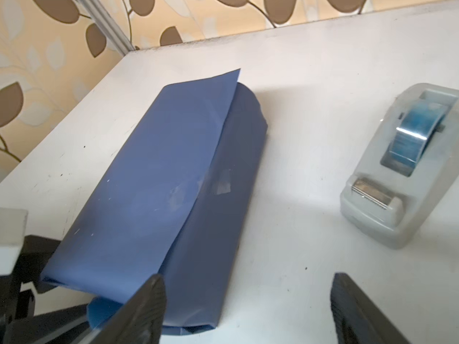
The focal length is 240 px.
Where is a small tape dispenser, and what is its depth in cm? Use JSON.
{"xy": [417, 153], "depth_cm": 16.7}
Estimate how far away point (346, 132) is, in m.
0.254
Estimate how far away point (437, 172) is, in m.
0.164
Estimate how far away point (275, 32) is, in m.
0.445
